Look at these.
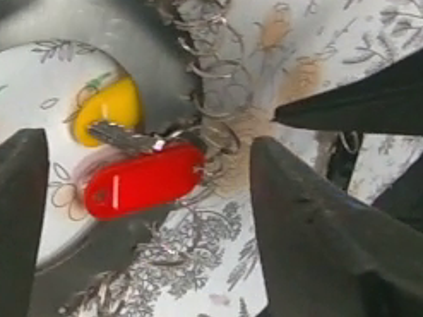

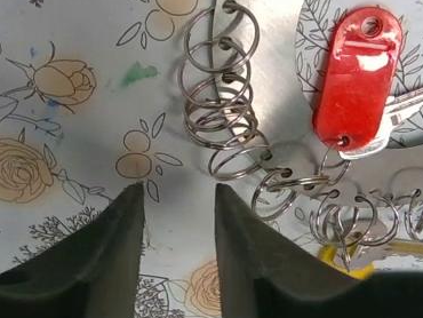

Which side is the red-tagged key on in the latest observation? Right.
